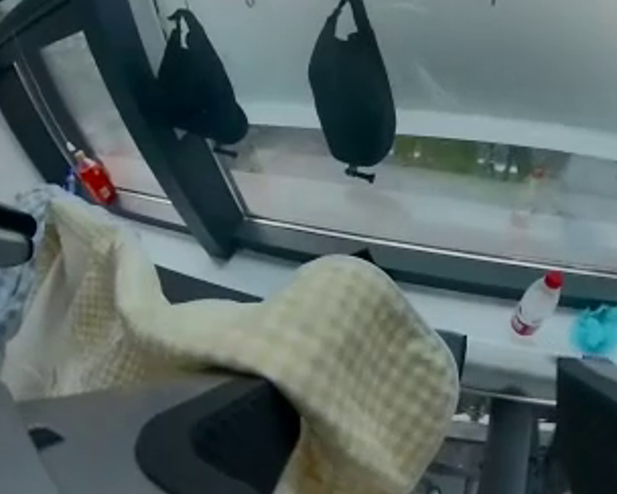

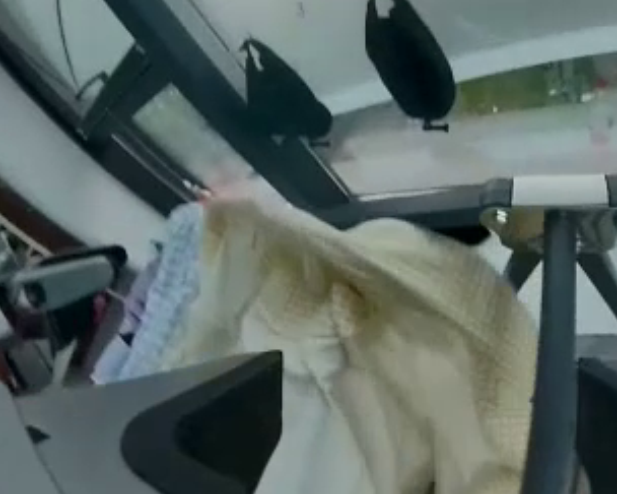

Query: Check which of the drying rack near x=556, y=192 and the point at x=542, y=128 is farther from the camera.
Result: The point at x=542, y=128.
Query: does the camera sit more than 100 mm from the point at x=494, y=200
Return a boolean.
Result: True
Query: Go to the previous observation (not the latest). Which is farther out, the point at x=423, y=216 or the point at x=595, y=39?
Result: The point at x=423, y=216.
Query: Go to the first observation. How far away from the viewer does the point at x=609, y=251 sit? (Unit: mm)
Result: 474 mm.
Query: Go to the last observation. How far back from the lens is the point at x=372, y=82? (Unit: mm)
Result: 551 mm.
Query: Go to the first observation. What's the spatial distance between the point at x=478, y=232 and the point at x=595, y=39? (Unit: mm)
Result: 460 mm.
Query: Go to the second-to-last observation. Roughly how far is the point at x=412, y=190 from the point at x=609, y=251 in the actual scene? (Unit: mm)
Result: 494 mm.
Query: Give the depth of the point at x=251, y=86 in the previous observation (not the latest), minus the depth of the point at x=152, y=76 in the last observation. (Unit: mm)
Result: -164 mm.
